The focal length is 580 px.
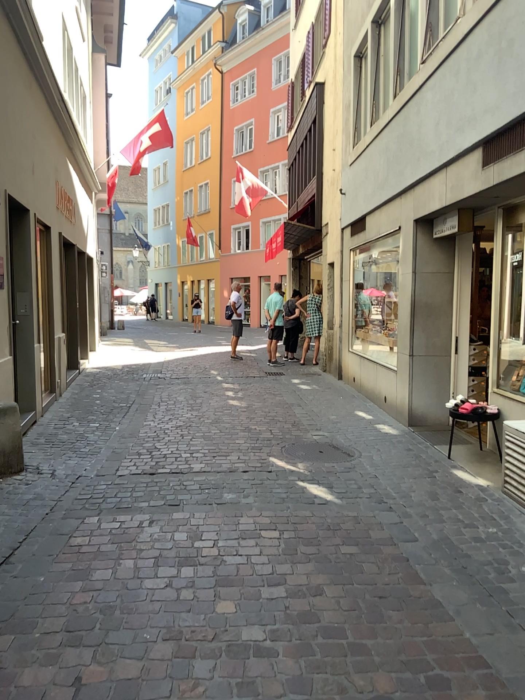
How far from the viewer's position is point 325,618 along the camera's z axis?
2.53 meters

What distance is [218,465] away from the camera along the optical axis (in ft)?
15.8

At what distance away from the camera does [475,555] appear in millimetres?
3195

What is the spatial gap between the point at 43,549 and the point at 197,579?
96 cm

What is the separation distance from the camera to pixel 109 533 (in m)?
3.40

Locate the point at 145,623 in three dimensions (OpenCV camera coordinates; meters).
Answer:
(-0.50, 1.16, 2.46)

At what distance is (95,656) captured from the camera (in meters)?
2.24

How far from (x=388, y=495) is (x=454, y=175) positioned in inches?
105

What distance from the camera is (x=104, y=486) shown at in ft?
13.9

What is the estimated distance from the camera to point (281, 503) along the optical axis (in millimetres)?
3969

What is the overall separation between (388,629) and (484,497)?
198cm

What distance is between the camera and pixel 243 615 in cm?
253

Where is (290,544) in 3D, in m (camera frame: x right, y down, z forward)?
(0.15, 1.11, 3.29)

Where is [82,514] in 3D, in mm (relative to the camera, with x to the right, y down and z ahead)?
(-1160, 1061, 3725)

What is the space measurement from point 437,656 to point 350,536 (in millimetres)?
1176

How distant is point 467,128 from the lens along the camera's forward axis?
14.4 feet
